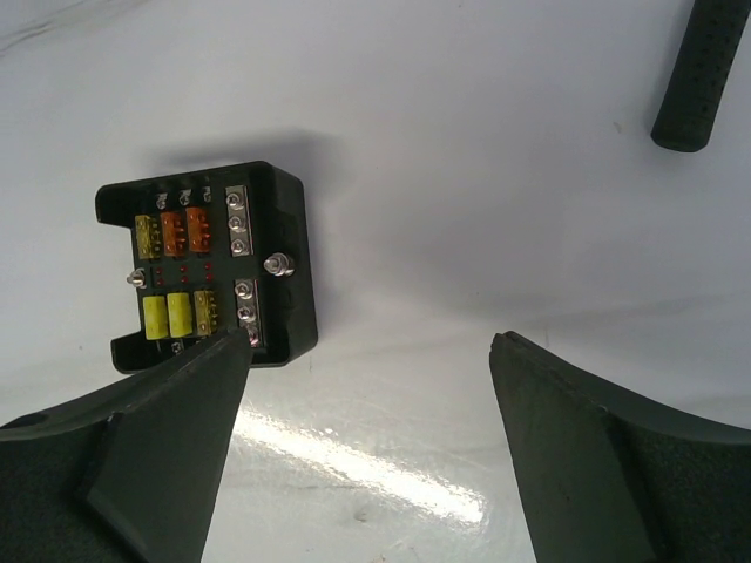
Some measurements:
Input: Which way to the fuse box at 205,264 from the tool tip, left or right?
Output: Relative to my fingers, the fuse box at 205,264 is on my left.
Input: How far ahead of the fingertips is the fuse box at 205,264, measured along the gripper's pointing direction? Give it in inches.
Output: For the fingertips to be even with the fuse box at 205,264, the arm must advance 2.2 in.
